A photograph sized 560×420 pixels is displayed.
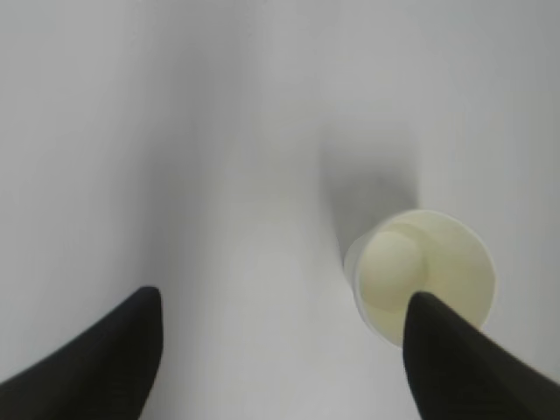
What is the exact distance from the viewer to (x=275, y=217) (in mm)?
316

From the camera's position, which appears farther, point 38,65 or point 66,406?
point 38,65

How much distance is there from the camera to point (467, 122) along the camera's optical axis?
32.8 cm

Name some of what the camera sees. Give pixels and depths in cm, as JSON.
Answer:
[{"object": "paper cup", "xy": [424, 278], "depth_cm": 31.3}]

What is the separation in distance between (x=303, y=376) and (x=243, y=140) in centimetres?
17.5

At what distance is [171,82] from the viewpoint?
32.8 centimetres

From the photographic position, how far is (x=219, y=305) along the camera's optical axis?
30.8cm

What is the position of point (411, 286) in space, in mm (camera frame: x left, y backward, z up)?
(-95, -312, -66)

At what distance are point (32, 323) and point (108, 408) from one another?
0.859 ft

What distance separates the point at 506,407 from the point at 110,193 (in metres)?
0.295

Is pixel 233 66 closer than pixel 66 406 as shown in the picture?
No

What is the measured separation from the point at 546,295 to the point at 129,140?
12.75 inches

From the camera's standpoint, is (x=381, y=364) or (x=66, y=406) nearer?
(x=66, y=406)

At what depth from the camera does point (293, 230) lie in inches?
12.41

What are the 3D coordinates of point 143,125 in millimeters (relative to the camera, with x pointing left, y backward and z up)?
(103, -323, 52)

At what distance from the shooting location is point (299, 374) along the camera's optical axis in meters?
0.303

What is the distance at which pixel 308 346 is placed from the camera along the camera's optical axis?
0.305m

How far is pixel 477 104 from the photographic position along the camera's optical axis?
329 millimetres
